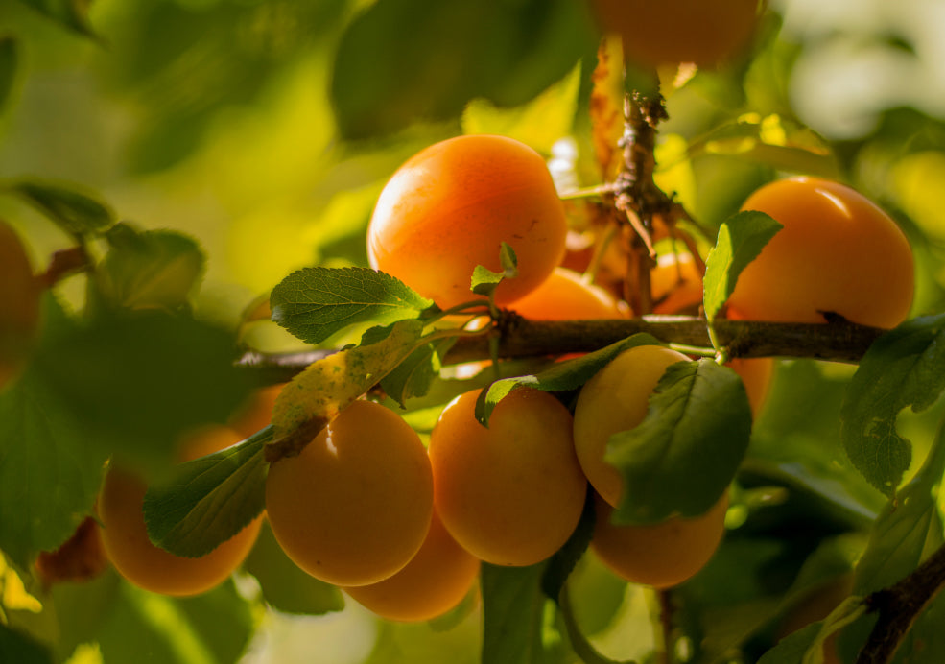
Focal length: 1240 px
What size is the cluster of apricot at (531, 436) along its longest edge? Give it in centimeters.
About 17.7 centimeters
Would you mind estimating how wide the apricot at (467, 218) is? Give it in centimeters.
About 4.2 centimeters
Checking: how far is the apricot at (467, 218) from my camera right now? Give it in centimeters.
About 26.4 centimeters
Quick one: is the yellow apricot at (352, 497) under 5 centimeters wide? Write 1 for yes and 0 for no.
1
